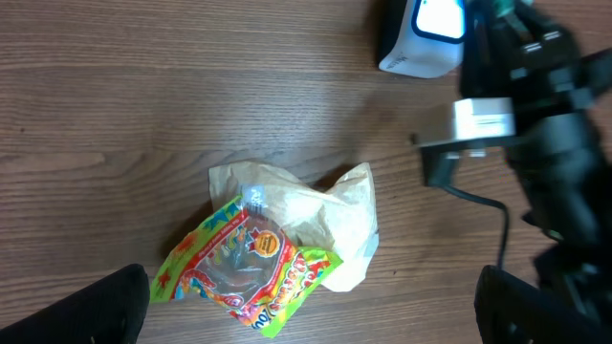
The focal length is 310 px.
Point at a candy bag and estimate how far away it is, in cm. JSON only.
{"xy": [236, 264], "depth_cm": 29.3}
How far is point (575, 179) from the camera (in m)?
0.209
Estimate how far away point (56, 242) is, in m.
0.313
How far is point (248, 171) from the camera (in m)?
0.328
